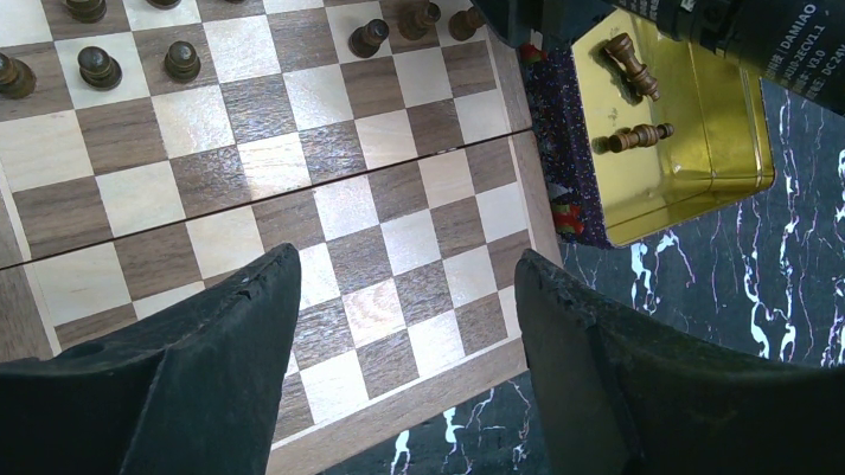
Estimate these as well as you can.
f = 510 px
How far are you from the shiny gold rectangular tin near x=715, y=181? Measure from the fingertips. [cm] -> 35.1 centimetres
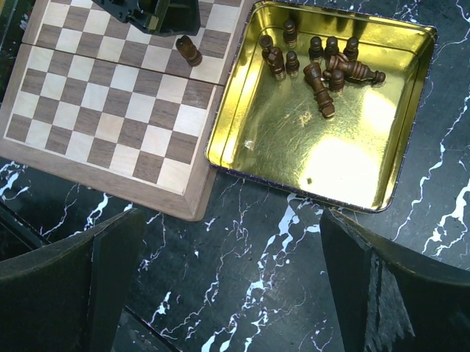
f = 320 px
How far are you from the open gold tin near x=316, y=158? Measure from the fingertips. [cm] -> 19.6 centimetres
